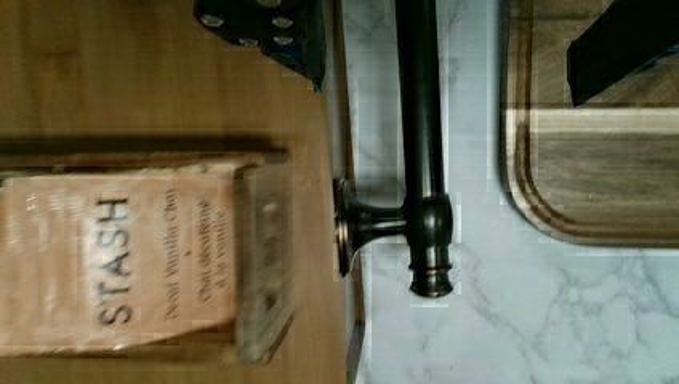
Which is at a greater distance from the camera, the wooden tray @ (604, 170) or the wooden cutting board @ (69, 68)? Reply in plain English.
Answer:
Seen from the camera, of the wooden tray @ (604, 170) and the wooden cutting board @ (69, 68) the further one is the wooden tray.
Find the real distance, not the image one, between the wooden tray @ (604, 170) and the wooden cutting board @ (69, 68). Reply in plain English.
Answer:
The actual distance between the wooden tray @ (604, 170) and the wooden cutting board @ (69, 68) is close to 12.4 in.
